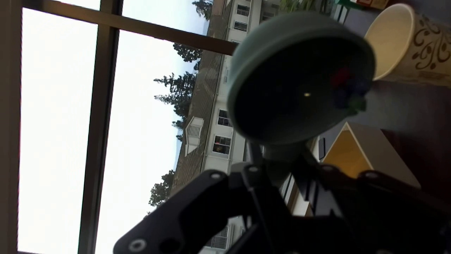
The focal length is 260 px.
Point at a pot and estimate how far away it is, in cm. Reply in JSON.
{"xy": [300, 88], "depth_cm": 12.4}
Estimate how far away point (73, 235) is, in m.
1.017
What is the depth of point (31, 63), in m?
0.860
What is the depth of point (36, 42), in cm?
85.0
